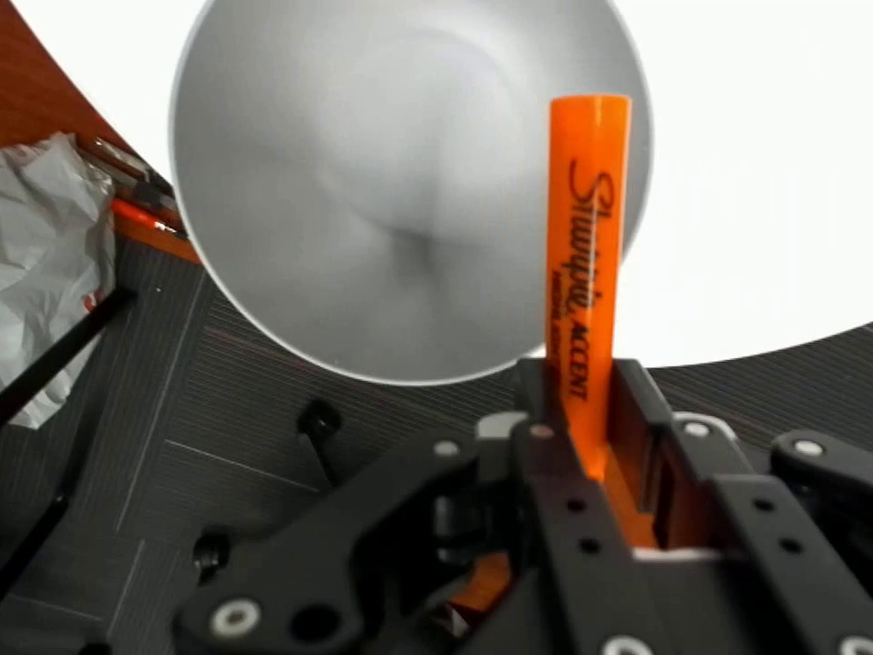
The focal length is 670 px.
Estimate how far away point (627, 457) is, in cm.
15.3
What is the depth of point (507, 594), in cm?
9.0
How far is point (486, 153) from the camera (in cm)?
29.4
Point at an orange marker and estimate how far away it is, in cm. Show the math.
Location: (590, 116)
Edges: (546, 286), (615, 288)
Apparent size = sqrt((615 - 546)^2 + (288 - 286)^2) = 69 px
Physical size: about 1.5 cm
Distance from the camera = focal length * physical size / apparent size = 670 * 1.5 / 69 = 14.6 cm
